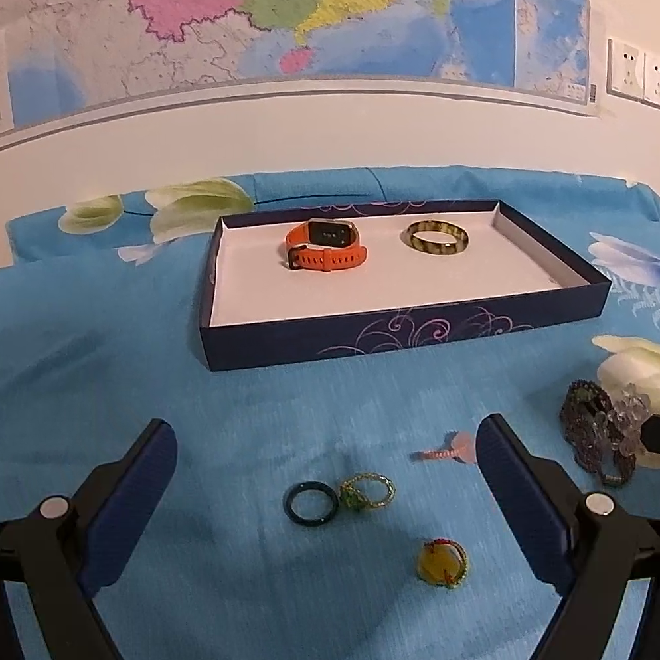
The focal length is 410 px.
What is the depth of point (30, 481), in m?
0.158
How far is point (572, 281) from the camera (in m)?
0.302
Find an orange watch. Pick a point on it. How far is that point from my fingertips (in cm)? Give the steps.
Where the fingertips would meet: at (324, 415), depth ≈ 13.1 cm
Orange watch: at (341, 251), depth ≈ 32.8 cm
Forward = object depth − fingertip depth = 32.8 − 13.1 = 19.7 cm
Right of the fingertips ≈ 1.4 cm
Down from the fingertips ≈ -8.1 cm
Total distance = √(forward² + right² + down²) = √(19.7² + 1.4² + (-8.1)²) = 21.3 cm
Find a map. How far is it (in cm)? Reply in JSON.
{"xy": [87, 32], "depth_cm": 32.4}
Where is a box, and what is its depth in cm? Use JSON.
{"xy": [393, 314], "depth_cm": 23.6}
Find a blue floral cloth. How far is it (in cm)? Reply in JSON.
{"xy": [253, 625], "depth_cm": 11.5}
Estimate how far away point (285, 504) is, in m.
0.163
